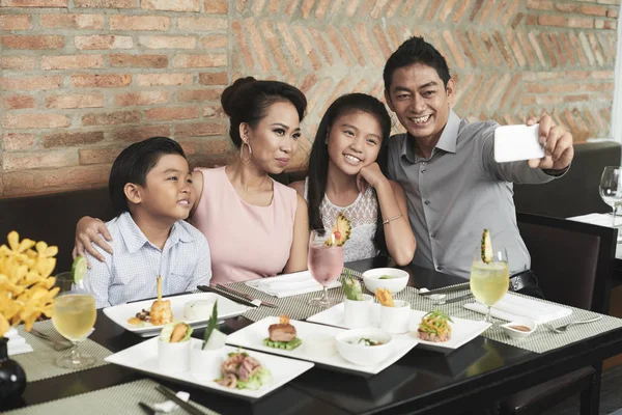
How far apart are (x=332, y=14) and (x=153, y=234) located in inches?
69.6

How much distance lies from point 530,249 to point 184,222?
1293 mm

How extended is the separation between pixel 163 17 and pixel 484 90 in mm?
2119

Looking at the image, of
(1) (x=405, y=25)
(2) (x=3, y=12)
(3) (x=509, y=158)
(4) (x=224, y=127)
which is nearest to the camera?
(3) (x=509, y=158)

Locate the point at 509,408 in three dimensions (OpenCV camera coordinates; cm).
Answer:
(55, 56, 213)

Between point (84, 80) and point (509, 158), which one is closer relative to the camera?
point (509, 158)

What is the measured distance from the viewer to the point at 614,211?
3.48m

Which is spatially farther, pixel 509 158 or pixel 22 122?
pixel 22 122

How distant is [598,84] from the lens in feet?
17.2

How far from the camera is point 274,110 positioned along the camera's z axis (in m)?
2.76

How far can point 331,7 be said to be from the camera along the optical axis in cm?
373

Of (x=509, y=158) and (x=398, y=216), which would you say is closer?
(x=509, y=158)

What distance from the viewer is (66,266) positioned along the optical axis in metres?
2.77

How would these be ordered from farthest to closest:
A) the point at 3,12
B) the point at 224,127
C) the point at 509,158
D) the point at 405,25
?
the point at 405,25
the point at 224,127
the point at 3,12
the point at 509,158

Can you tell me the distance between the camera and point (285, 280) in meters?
2.16

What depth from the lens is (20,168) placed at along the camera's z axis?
286 centimetres

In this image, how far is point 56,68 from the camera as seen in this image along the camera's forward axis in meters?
2.88

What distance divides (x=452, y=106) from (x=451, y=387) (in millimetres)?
3069

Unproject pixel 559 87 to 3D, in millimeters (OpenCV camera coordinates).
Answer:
(1612, -777, 4961)

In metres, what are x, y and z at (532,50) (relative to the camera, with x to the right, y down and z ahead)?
(1.37, -0.98, 4.75)

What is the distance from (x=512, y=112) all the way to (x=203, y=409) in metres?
3.76

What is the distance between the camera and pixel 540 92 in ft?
15.9

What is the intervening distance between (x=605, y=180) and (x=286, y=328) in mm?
2317
